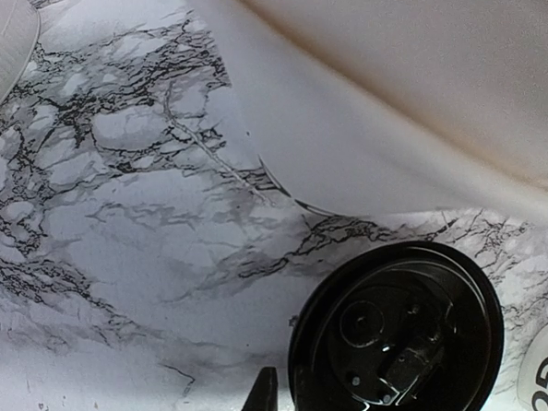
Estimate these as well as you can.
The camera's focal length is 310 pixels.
closest to lens, the spot at x=238, y=369 or the spot at x=261, y=35 - the spot at x=238, y=369
the spot at x=339, y=179 z-depth - 13.2 centimeters
the spot at x=366, y=287 depth value - 10.7 centimeters
farther one between the spot at x=303, y=64 and the spot at x=264, y=397 - the spot at x=303, y=64
